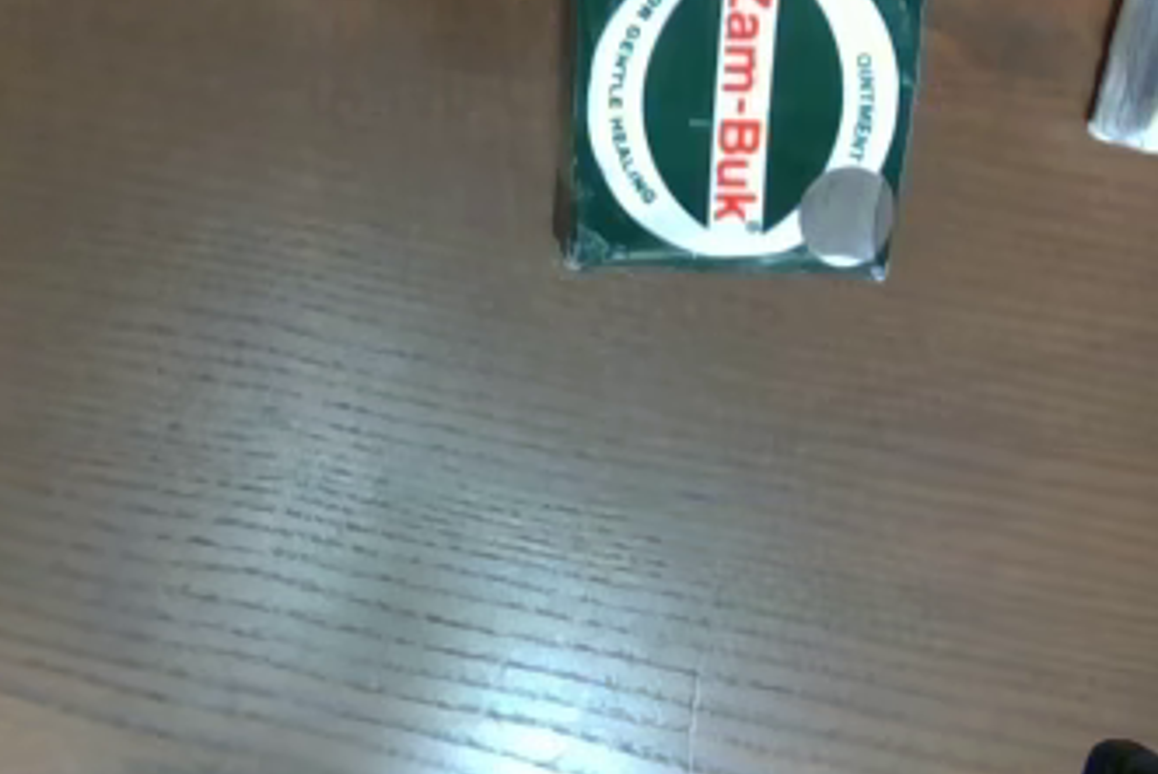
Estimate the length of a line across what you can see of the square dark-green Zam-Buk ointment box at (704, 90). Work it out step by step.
Real size ≈ 6.0 cm
Opposite edges: (577, 79), (911, 108)
Apparent size = √((911 − 577)² + (108 − 79)²) = 335 px
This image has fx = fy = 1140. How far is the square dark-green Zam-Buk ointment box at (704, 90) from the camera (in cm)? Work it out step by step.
Distance from the camera = focal length × real size / apparent size = 1140 × 6.0 / 335 = 20.4 cm
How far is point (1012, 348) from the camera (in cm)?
23.7
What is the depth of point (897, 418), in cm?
24.2
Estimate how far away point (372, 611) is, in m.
0.258
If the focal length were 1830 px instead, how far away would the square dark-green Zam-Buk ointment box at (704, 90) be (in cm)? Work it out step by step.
Distance from the camera = focal length × real size / apparent size = 1830 × 6.0 / 335 = 32.8 cm
